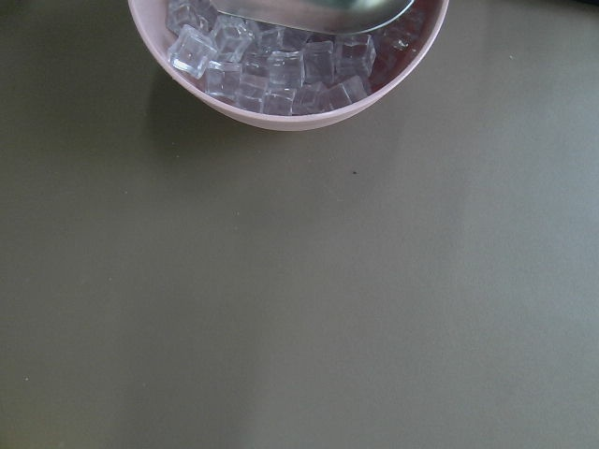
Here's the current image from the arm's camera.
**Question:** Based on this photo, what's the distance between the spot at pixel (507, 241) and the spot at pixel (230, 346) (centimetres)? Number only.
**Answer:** 23.6

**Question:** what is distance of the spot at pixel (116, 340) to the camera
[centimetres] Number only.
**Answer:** 33.6

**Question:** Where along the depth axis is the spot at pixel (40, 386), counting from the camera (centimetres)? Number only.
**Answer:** 33.0

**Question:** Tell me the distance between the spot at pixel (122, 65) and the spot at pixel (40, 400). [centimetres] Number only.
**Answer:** 27.5

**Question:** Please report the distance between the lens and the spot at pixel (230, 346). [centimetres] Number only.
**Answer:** 33.6

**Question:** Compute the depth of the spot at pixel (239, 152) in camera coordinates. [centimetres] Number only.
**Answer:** 35.6

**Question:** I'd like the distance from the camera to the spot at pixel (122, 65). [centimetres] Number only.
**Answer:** 36.4

